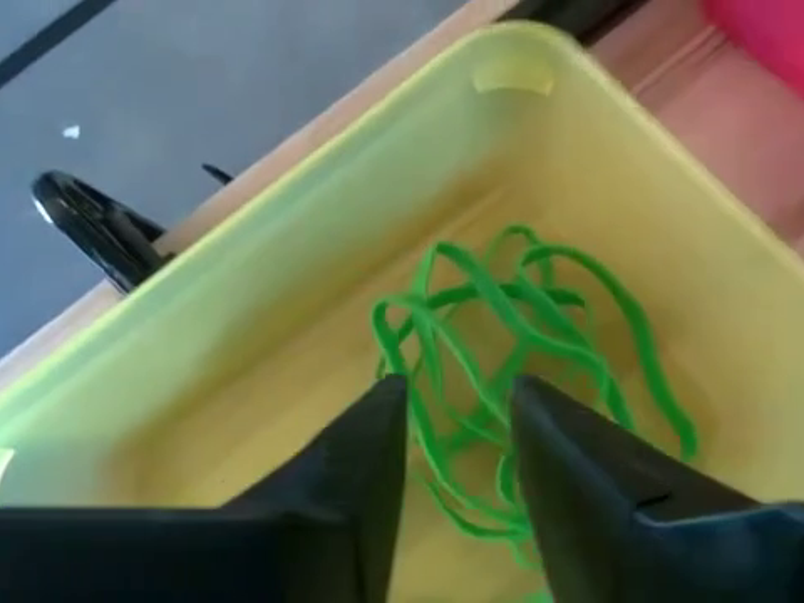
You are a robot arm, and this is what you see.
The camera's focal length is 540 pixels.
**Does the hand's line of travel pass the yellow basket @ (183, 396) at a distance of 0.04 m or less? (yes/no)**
No.

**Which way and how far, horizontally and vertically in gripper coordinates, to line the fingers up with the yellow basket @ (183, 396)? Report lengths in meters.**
Left 0.084 m / down 0.030 m.

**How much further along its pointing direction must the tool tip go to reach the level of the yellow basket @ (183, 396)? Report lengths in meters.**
0.055 m.

